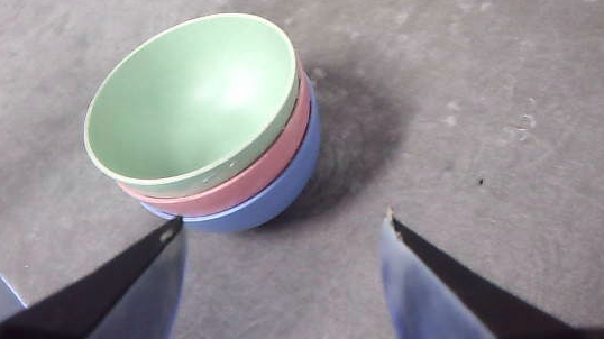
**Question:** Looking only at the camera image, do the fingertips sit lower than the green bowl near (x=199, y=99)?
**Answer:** yes

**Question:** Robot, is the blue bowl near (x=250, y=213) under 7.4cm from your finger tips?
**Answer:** no

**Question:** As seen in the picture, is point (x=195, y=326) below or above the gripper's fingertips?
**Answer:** below

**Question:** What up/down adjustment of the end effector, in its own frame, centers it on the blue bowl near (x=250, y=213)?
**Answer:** down: 8.9cm

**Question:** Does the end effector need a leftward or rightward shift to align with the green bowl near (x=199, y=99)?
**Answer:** left

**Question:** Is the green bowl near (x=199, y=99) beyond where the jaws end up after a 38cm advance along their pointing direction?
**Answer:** no

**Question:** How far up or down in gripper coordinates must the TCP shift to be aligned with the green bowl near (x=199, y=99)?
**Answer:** down: 5.0cm

